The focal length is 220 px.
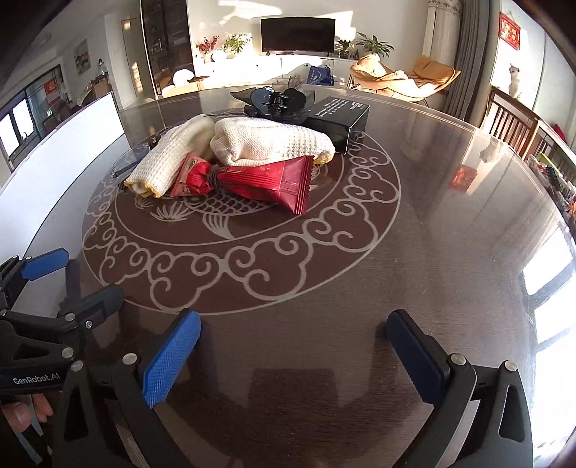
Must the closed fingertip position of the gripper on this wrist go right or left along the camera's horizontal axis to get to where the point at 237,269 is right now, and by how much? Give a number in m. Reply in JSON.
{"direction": "left", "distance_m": 0.034}

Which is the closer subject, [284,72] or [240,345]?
[240,345]

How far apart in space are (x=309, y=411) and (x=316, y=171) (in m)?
0.181

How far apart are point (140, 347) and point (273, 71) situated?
9.706ft

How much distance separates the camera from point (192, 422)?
0.078 meters

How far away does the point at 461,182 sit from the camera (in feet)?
0.641

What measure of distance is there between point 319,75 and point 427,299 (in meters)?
2.583

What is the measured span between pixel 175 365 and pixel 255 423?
4.8 centimetres

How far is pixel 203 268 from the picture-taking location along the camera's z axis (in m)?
0.133

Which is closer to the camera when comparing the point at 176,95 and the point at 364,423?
the point at 364,423

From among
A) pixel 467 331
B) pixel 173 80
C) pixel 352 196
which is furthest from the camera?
pixel 173 80

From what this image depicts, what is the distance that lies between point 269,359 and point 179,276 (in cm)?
7.7

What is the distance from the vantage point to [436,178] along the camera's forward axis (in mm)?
194

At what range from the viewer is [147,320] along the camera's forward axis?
110mm

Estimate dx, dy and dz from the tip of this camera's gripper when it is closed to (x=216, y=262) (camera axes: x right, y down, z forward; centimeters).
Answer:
(-4.9, -2.7, 0.6)

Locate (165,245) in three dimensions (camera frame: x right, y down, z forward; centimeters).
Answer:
(-9.2, -0.1, 14.3)

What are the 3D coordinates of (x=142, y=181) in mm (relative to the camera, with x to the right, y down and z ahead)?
(-128, -56, 152)

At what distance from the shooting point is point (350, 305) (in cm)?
11.9

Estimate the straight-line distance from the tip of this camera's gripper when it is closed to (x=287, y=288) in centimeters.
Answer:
1.4

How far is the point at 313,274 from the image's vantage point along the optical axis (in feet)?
0.427

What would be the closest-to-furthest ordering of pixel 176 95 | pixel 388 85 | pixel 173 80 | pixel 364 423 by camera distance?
pixel 364 423 < pixel 176 95 < pixel 388 85 < pixel 173 80

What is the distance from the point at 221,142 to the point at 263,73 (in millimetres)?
2858

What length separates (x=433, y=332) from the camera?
105 millimetres

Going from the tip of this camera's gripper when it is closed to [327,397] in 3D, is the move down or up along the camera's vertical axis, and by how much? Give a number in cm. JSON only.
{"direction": "down", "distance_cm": 3.7}

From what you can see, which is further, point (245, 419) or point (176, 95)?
point (176, 95)

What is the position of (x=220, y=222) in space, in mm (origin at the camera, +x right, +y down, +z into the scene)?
(-52, -18, 155)

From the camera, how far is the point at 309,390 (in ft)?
0.301
